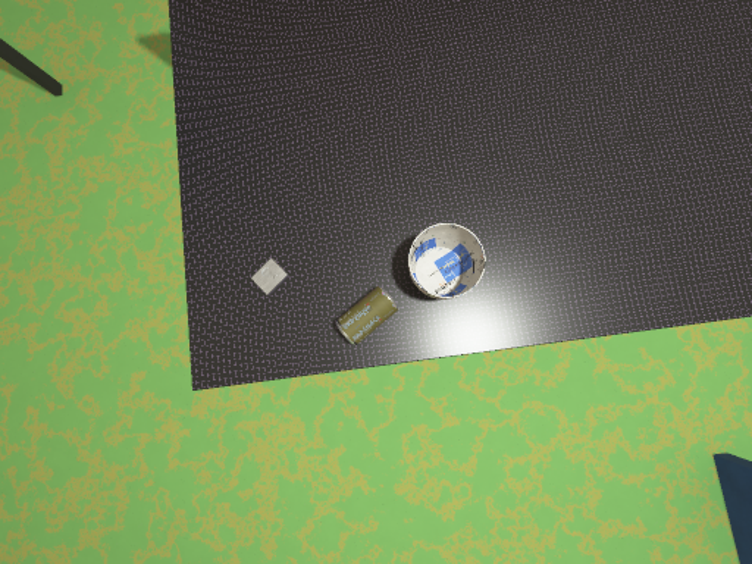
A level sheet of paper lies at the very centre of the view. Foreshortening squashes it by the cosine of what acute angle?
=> 8 deg
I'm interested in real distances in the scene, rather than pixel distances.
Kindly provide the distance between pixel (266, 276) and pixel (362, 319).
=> 0.245m
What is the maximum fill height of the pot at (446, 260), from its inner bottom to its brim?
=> 0.117m
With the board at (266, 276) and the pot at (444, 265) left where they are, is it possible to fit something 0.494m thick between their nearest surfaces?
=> no
